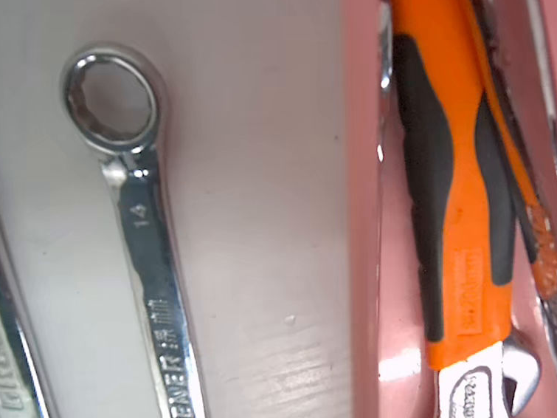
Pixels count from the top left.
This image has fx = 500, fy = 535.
Distance, the surface at [267, 201] to the orange-handled adjustable wrench located at [454, 219]? No need to be exact. Spell it out.
=> five centimetres
For this image, is the orange-handled adjustable wrench located at [454, 219] less than 26 centimetres away from the camera? Yes or no?
=> yes
Camera-to-surface at [543, 379] range? No need to be exact. Spell it out.
=> fifteen centimetres
Along the viewing direction, how far away is the surface at [471, 329]? No need to be exact. Spell it out.
=> thirteen centimetres
What distance separates the surface at [286, 218] from the surface at [521, 390]? No need to be exact. Spell it out.
=> nine centimetres
Could you estimate how far the surface at [521, 390] is from the camera? No need to be exact. Spell it out.
=> fourteen centimetres
how far away is the surface at [286, 218] from the camera in this shot
No need to be exact. Spell it out.
=> fourteen centimetres
